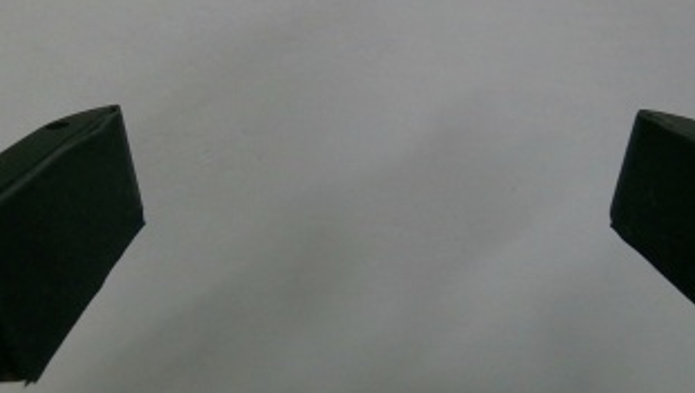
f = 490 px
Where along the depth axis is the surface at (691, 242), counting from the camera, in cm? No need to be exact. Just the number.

8

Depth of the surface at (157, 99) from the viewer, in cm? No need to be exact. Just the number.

16

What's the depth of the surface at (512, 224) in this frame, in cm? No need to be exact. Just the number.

16

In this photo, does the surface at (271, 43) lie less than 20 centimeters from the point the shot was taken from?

Yep

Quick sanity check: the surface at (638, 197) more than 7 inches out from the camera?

Nope

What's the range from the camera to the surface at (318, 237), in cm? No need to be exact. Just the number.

15

